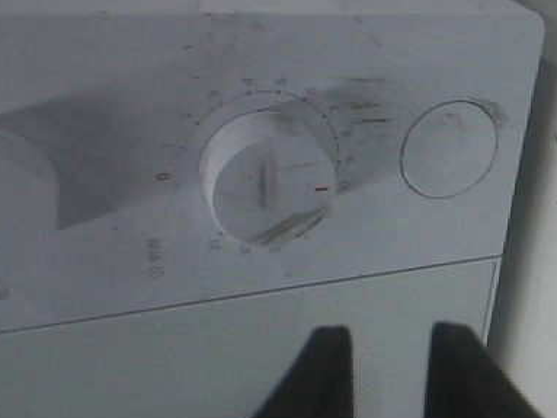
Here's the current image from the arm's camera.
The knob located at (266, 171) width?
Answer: about 0.036 metres
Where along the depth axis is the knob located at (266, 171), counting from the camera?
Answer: about 0.203 metres
